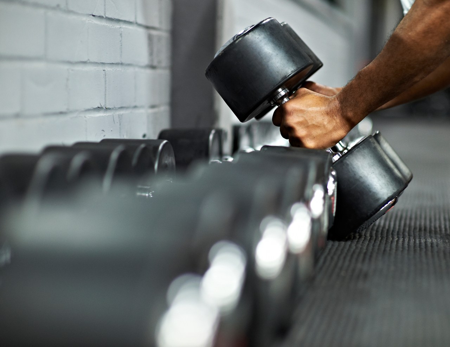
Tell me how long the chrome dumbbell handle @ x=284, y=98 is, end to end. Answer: about 13.4 cm
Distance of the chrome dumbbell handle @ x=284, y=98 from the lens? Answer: about 109.5 cm
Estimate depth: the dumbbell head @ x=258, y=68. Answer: about 103.0 cm
